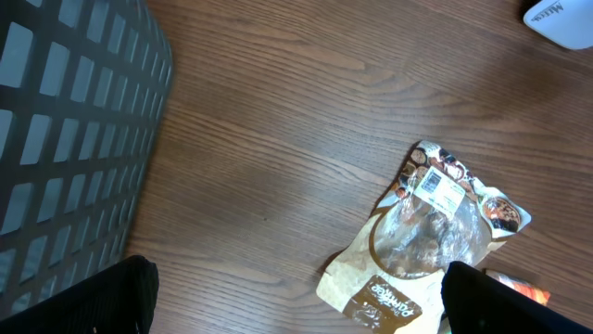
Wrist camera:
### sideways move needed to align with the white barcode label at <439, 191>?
Measured sideways from the fingers, the position of the white barcode label at <439, 191> is 163 mm to the right.

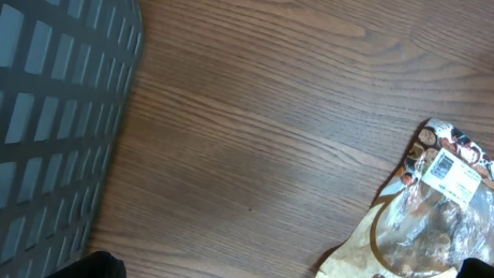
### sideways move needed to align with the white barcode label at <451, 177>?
Measured sideways from the fingers, the position of the white barcode label at <451, 177> is 163 mm to the right.

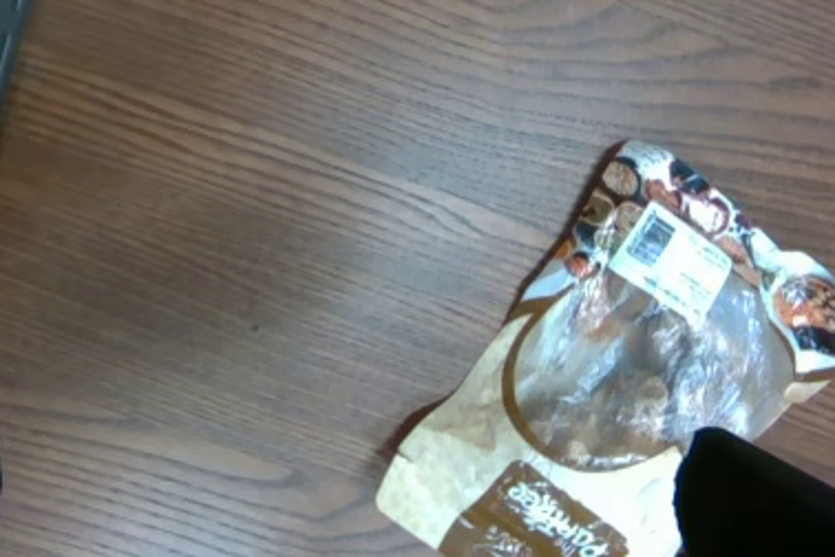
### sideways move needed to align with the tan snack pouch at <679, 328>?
Measured sideways from the fingers, the position of the tan snack pouch at <679, 328> is 168 mm to the right.

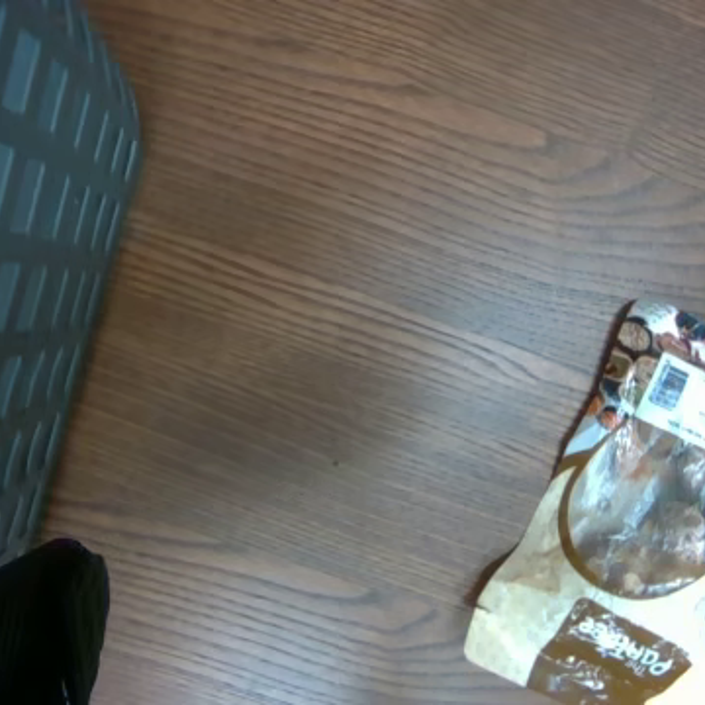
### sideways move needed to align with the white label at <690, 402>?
Measured sideways from the fingers, the position of the white label at <690, 402> is 156 mm to the right.

